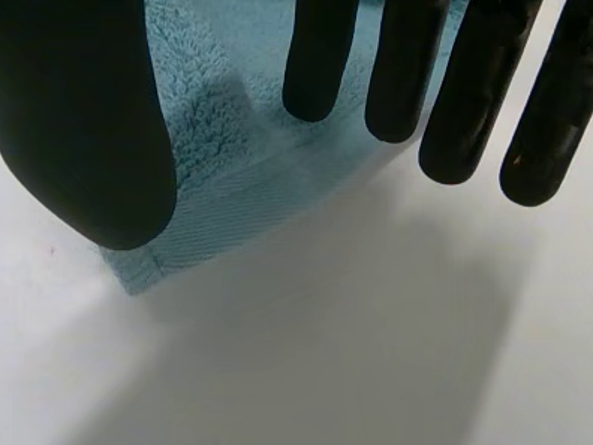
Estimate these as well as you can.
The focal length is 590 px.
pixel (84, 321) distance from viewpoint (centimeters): 14.0
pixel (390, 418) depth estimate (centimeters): 14.4
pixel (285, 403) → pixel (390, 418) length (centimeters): 2.7
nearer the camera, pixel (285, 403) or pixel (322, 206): pixel (285, 403)
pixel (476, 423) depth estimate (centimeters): 14.9
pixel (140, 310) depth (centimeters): 14.5
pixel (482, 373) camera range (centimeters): 15.9
